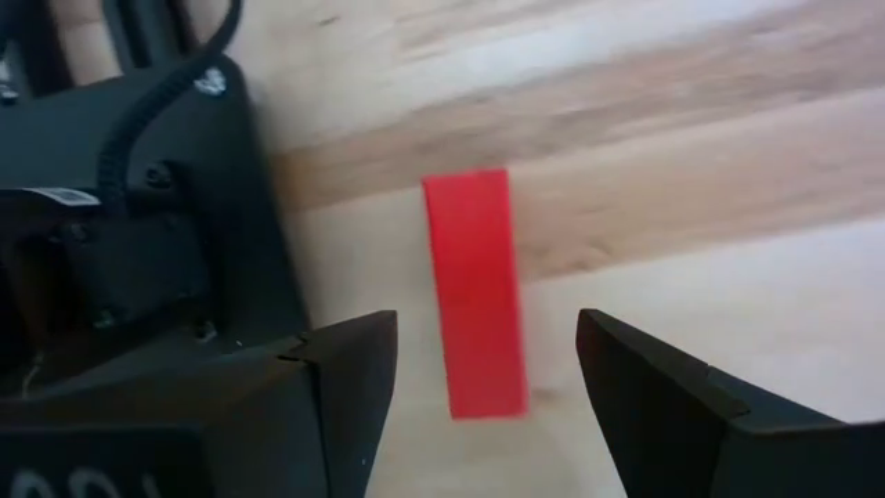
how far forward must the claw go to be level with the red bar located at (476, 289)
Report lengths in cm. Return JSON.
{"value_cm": 5.2}

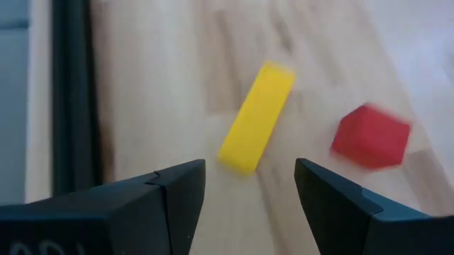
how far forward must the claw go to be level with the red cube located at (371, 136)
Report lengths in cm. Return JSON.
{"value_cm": 2.8}

